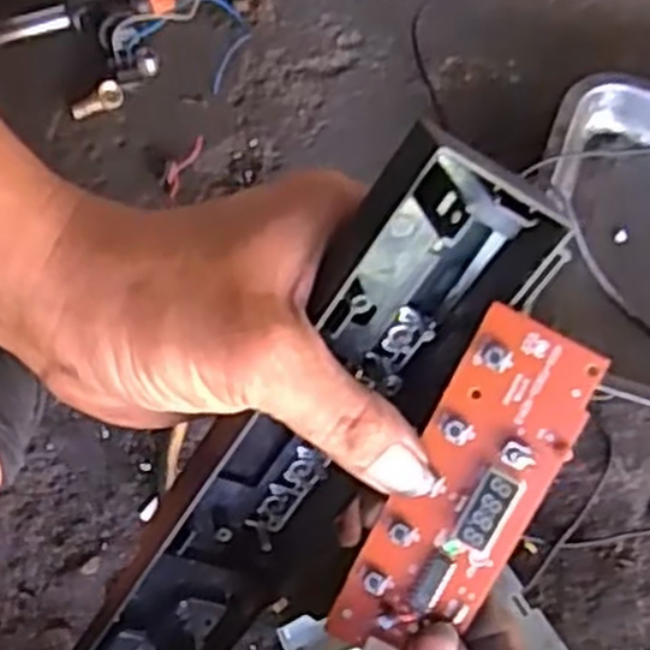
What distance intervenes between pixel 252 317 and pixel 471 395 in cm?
7.2

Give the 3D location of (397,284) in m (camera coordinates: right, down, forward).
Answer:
(0.022, -0.011, 0.291)

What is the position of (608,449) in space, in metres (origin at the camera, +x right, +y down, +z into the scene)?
(0.206, 0.092, 0.670)

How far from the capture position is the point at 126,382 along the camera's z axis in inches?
10.70

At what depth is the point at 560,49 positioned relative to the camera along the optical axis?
32.81 inches

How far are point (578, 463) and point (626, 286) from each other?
0.15 metres

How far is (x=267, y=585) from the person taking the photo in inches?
13.48

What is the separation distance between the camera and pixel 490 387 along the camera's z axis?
11.16 inches

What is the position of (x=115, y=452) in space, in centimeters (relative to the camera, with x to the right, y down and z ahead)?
(-14.9, 9.4, 68.8)

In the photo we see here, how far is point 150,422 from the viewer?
315mm

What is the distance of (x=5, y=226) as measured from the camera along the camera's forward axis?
27.6 centimetres

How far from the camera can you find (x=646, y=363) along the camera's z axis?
2.257ft

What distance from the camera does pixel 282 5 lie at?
85.1 cm

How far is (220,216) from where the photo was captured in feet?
0.93

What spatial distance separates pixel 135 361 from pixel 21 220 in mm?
51

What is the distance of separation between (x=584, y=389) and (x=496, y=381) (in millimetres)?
26
